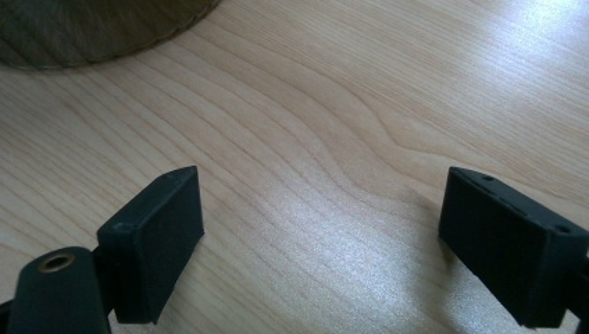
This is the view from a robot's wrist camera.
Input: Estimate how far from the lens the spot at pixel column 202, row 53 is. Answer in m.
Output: The spot at pixel column 202, row 53 sits about 0.142m away.
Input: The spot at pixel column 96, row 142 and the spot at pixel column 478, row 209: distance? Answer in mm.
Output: Roughly 134mm in a straight line.
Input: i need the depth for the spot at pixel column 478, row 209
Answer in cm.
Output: I'd say 7.4cm.
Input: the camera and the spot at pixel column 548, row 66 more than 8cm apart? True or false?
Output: true
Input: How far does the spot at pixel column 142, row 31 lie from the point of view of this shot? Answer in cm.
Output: Close to 13.7cm.
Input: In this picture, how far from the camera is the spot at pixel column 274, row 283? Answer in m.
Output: It's about 0.095m away.
